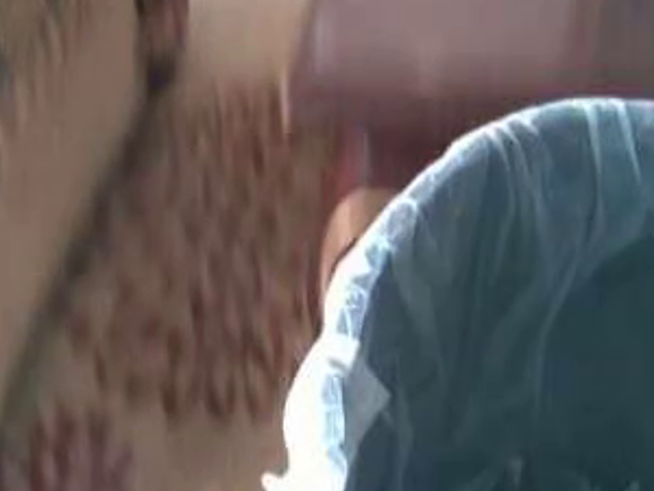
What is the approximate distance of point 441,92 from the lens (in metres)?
0.490

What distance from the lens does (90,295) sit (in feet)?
3.205

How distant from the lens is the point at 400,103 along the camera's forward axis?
49.9 cm

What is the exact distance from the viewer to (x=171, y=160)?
1125 millimetres

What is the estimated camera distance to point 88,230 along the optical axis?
1048 mm

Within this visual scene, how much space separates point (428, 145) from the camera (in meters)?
0.511

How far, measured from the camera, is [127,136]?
3.831ft

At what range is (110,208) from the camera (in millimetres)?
1069

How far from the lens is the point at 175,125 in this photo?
117.6 centimetres
